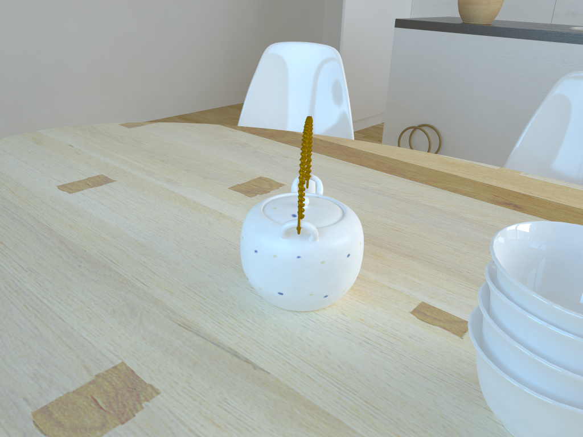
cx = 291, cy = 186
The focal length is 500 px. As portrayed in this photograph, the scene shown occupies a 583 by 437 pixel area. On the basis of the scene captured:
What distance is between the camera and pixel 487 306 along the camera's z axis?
438 millimetres

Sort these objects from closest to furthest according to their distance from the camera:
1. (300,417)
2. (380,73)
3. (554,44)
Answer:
(300,417) < (554,44) < (380,73)

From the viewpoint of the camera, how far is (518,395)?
38cm

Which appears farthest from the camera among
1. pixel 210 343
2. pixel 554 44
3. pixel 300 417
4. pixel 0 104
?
pixel 0 104

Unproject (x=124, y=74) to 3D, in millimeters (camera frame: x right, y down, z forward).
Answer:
(-1273, -860, 3853)

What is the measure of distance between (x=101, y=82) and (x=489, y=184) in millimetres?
3359

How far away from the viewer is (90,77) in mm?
3653

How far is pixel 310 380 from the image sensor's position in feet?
1.58

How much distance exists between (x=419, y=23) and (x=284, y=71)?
92 cm

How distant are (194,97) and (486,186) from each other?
3749 mm

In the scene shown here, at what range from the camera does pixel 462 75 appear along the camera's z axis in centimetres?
225

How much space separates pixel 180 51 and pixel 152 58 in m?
0.28

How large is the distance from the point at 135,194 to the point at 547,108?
44.0 inches

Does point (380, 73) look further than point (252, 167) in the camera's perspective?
Yes

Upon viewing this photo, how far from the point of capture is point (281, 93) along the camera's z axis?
5.70 feet

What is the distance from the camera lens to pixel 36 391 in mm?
454

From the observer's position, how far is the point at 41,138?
116 cm

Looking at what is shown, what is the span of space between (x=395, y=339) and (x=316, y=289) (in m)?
0.10

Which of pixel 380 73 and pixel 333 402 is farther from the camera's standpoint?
pixel 380 73

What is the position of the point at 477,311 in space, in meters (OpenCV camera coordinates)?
(0.17, 0.11, 0.46)

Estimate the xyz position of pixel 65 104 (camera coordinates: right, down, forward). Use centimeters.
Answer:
(-160, -58, 357)

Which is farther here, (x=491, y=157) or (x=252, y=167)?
(x=491, y=157)

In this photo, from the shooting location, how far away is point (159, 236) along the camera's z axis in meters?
0.74
